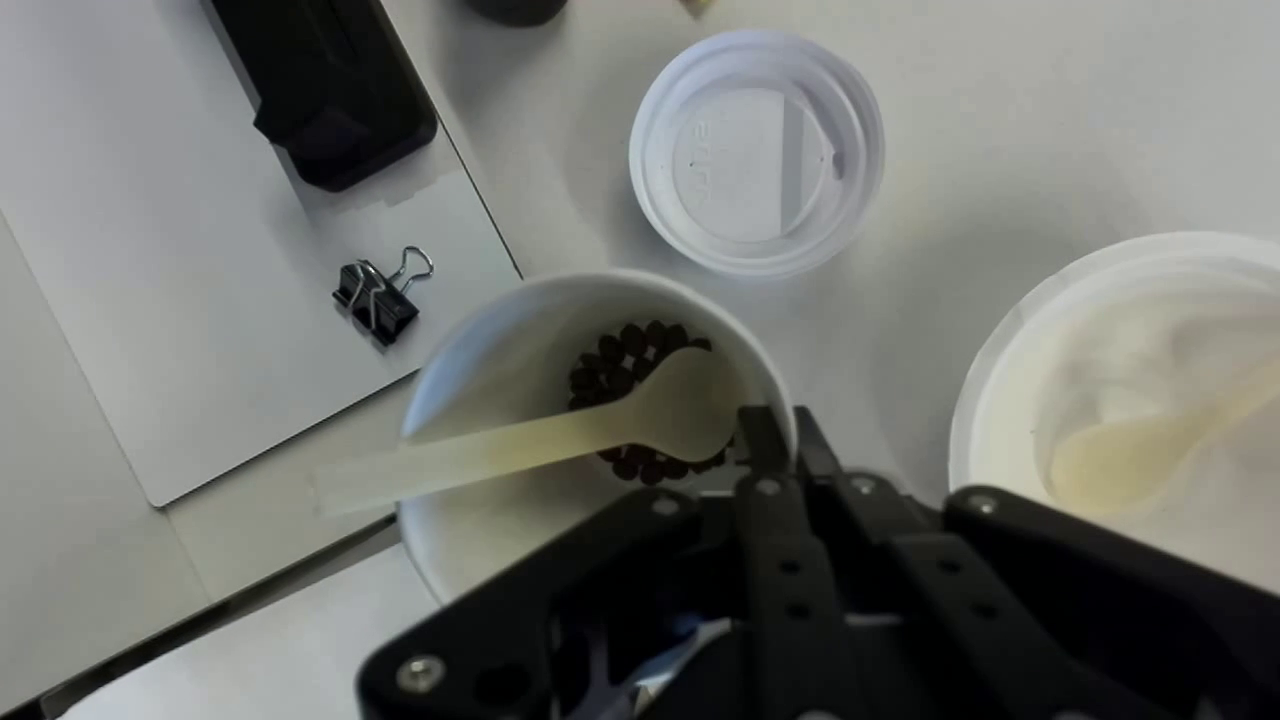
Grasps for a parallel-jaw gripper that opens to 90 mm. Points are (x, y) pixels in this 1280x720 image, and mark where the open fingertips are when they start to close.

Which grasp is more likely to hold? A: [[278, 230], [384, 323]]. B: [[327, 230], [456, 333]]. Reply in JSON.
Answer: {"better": "B", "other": "finger_hits_object"}

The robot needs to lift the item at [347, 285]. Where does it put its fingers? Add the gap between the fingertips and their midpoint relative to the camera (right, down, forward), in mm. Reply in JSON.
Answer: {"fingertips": [[340, 244], [435, 330]], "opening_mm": 57, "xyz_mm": [-111, -34, 316]}

